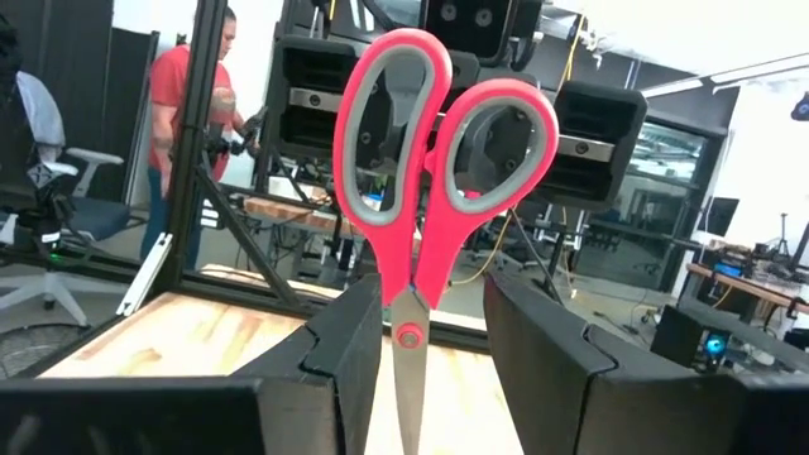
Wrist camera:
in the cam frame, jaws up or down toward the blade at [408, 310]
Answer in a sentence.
Nudge it down.
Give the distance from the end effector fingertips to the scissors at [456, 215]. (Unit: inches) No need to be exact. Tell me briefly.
About 1 in straight-line.
